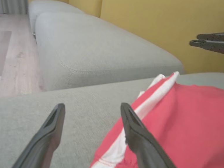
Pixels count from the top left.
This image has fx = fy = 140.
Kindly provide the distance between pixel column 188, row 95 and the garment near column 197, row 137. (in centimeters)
10.9 centimeters.
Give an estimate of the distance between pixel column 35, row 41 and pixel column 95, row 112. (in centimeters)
160.3 centimeters.
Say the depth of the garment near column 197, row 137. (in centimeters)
17.7 centimeters.
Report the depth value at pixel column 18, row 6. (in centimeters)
265.0 centimeters.
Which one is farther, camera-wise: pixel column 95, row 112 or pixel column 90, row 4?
Pixel column 90, row 4.
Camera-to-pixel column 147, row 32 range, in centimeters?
92.5 centimeters.
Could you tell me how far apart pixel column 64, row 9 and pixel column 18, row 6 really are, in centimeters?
193.4 centimeters.
